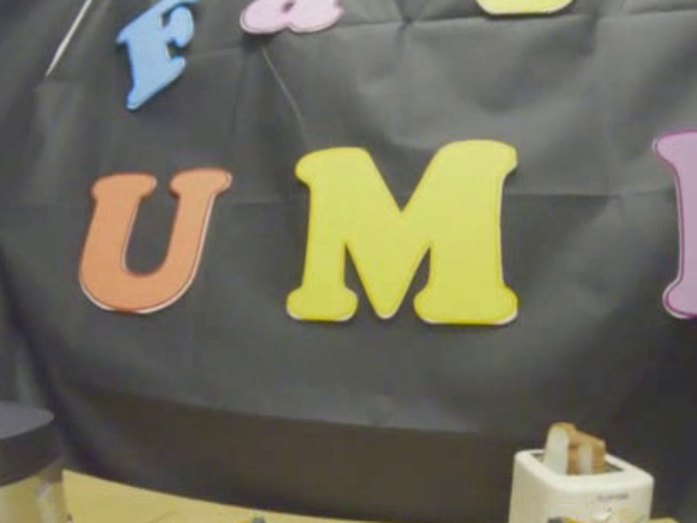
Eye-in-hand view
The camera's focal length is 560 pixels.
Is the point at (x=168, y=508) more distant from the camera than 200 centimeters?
nope
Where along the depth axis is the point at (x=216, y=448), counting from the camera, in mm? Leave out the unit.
858
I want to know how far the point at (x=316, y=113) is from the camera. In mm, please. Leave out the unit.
972
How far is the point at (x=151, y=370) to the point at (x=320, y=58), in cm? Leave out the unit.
71.3
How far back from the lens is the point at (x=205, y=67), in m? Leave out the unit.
1.119
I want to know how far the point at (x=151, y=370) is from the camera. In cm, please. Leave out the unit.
92.7
